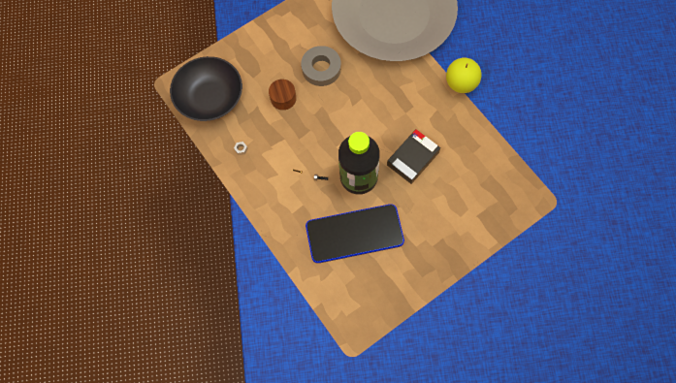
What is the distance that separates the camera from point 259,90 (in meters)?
1.166

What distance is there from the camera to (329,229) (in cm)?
106.8

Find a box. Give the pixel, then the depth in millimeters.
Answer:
[413, 156], 1091 millimeters

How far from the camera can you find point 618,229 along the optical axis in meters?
1.062

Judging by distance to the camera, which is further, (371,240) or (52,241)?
(52,241)

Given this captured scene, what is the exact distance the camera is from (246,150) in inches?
44.35

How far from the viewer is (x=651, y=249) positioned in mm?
1049

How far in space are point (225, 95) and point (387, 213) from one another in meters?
0.352

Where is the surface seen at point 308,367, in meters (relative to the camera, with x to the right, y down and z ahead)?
(-0.044, 0.267, 1.004)

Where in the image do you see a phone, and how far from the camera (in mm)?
(354,233), 1065 mm

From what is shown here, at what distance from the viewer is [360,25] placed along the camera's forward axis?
1.199 meters

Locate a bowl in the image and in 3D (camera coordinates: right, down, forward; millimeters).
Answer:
[206,88], at (-229, -179, 1165)

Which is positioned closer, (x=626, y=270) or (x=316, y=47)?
(x=626, y=270)

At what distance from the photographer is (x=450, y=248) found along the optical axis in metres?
1.060

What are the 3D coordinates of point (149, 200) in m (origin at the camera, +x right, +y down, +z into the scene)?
(-0.525, 0.025, 1.869)

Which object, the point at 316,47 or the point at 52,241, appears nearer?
the point at 316,47

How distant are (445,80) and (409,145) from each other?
0.152m

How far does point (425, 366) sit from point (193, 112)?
0.569 meters

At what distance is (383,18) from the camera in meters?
1.203

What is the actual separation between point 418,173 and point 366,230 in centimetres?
12.8
